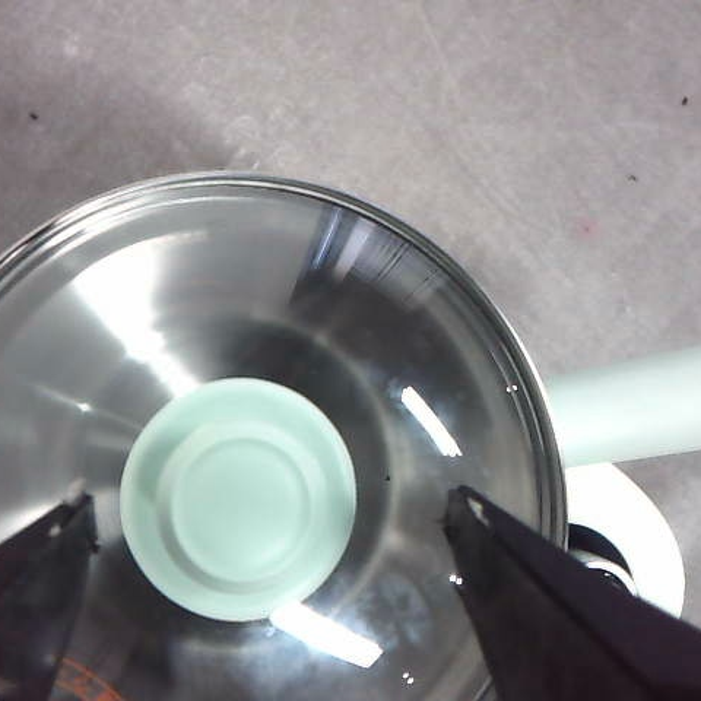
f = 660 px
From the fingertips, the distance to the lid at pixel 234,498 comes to 1.1 cm.
